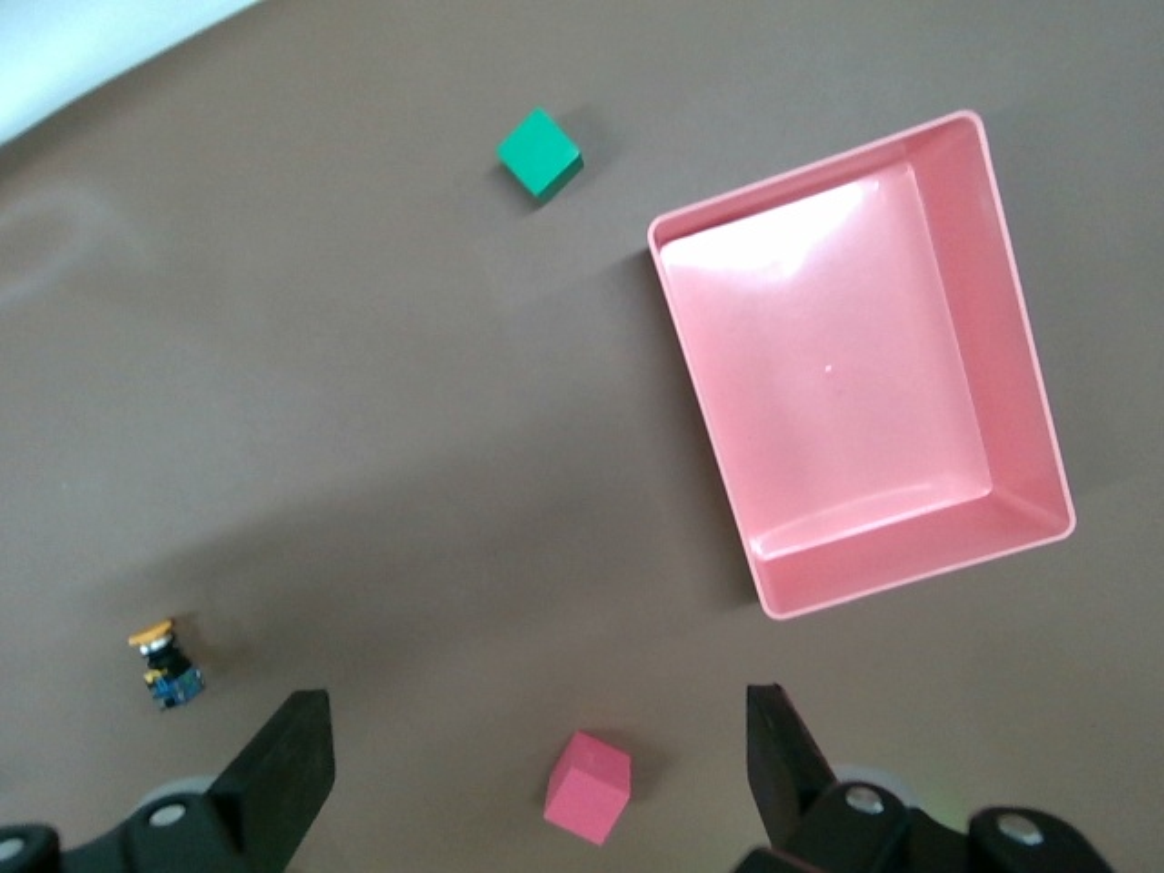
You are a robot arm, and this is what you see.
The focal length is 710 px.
gripper opening for the green cube at [539, 153]: 55 mm
real distance the green cube at [539, 153] to the pink bin at [842, 290]: 277 mm
